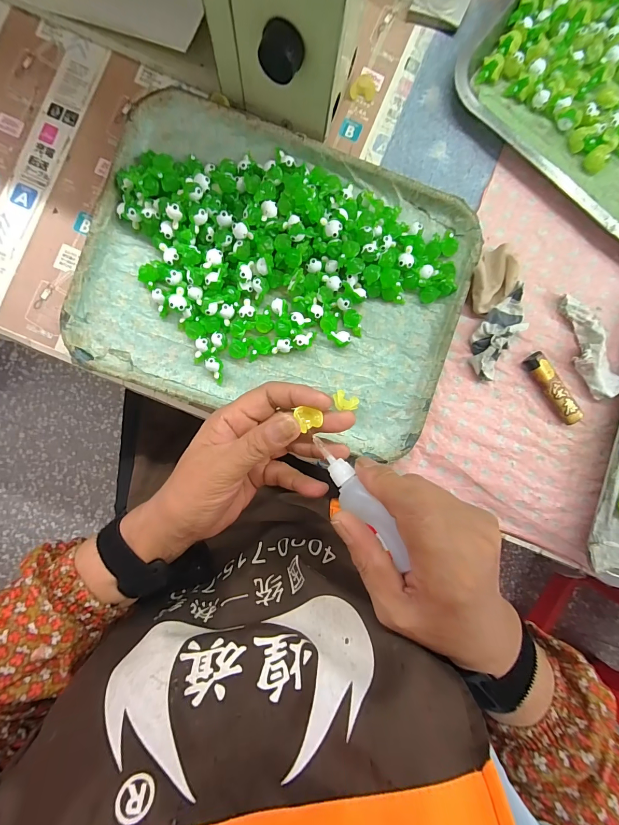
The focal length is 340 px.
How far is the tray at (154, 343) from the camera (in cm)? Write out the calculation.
Endpoints: (93, 215), (450, 346)
True span ≈ 35.6 cm
Apparent span = √((450 - 93)² + (346 - 215)²) = 380 px
Depth = focal length × true span / apparent span = 340 × 35.6 / 380 = 31.9 cm
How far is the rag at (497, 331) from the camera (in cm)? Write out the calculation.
Endpoints: (523, 285), (471, 367)
True span ≈ 9.6 cm
Apparent span = √((523 - 471)² + (367 - 285)²) = 97 px
Depth = focal length × true span / apparent span = 340 × 9.6 / 97 = 33.6 cm
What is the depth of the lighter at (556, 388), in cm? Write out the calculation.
Endpoints: (529, 355), (578, 422)
True span ≈ 8.4 cm
Apparent span = √((578 - 529)² + (422 - 355)²) = 83 px
Depth = focal length × true span / apparent span = 340 × 8.4 / 83 = 34.4 cm
